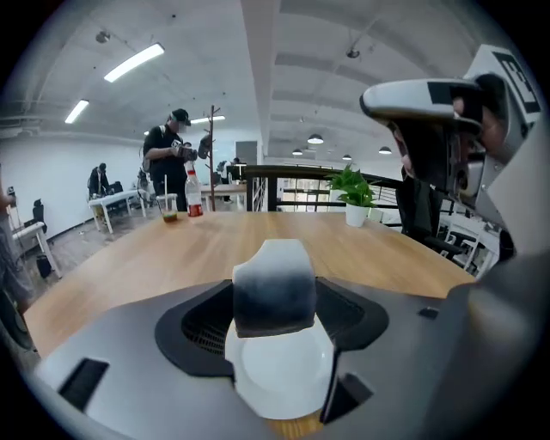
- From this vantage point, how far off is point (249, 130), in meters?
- 4.49 meters
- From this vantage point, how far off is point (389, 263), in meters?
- 0.27 meters
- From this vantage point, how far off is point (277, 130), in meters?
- 5.52 meters
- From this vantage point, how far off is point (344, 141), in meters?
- 5.99 meters
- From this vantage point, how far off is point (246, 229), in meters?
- 0.47 meters
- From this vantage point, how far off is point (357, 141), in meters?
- 5.65 meters
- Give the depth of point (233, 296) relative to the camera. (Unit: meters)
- 0.08 meters
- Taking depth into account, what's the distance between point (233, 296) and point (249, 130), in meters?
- 5.71 meters
